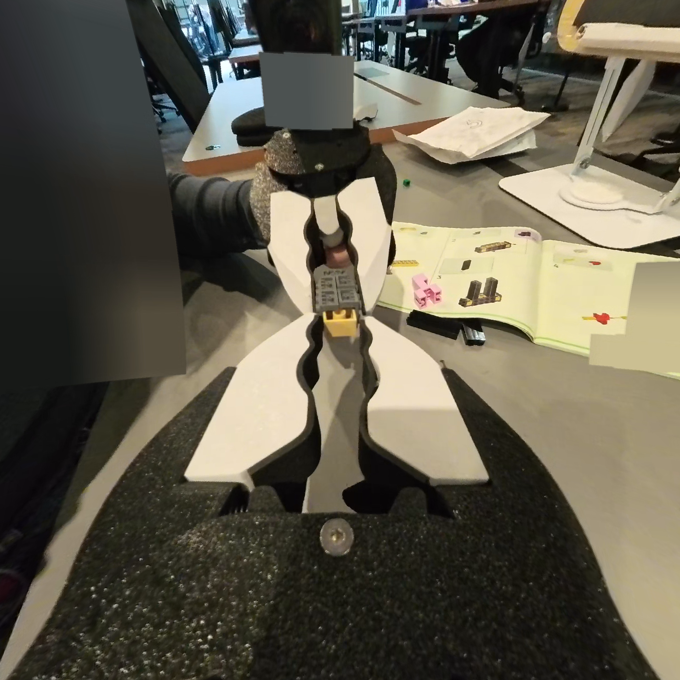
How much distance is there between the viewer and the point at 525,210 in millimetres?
406

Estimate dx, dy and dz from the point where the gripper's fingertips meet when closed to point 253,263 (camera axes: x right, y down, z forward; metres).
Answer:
(-0.117, -0.094, 0.243)

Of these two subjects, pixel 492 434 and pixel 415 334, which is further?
pixel 415 334

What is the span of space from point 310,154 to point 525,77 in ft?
18.293

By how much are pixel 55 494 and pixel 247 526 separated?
29.4 centimetres

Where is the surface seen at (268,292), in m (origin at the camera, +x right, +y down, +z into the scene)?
(-0.085, -0.057, 0.342)

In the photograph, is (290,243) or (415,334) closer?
(290,243)

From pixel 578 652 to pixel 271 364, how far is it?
86mm

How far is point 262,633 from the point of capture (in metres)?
0.040

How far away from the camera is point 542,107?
293.9cm

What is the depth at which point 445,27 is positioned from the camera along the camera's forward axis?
246.4cm

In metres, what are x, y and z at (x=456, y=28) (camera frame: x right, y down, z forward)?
(0.977, -2.610, 2.388)

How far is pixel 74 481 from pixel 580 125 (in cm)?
381.7

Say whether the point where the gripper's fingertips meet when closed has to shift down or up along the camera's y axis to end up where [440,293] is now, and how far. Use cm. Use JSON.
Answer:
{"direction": "up", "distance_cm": 3.7}

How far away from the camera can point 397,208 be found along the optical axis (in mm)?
447

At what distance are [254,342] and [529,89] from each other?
494.7 centimetres

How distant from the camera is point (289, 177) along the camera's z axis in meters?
0.191

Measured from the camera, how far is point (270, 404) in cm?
8.0

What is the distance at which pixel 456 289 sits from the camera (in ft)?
0.986

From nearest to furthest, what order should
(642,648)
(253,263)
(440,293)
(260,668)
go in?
(260,668), (642,648), (440,293), (253,263)

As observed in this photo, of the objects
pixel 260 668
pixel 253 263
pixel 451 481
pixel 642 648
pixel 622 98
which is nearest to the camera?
pixel 260 668

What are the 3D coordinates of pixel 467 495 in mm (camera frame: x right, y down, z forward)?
(27, 33, 60)

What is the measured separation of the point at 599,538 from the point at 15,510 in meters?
0.390

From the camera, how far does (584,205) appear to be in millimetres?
385

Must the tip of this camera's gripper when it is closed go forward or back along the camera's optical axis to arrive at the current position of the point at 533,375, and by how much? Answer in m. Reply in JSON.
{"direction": "forward", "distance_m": 0.092}

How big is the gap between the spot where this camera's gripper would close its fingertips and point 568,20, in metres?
0.544
